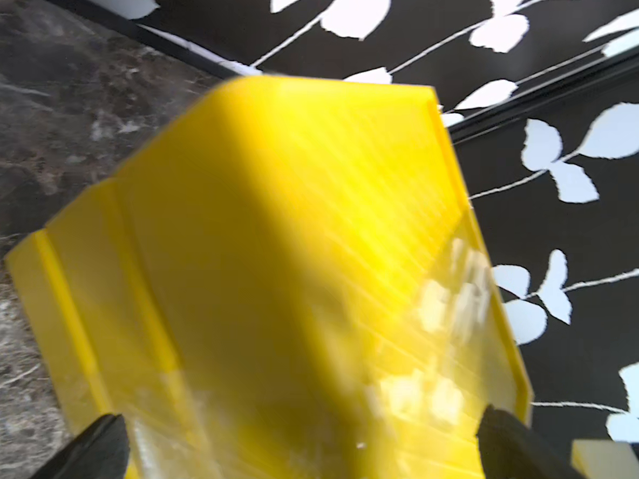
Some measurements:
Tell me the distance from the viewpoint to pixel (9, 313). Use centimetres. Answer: 21.5
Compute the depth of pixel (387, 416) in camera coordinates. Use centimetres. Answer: 12.3
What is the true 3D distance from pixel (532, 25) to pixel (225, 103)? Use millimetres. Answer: 564
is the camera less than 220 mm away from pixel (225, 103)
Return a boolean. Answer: True
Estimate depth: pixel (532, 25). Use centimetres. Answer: 49.9
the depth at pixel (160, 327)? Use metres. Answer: 0.141
